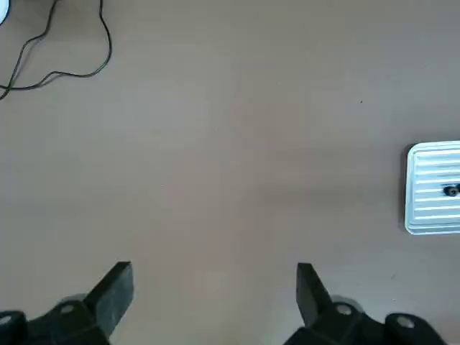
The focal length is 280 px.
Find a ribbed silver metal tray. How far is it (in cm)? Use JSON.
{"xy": [433, 162], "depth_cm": 58.0}
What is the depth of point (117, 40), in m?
0.561
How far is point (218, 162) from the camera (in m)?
0.596
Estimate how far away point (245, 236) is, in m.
0.622
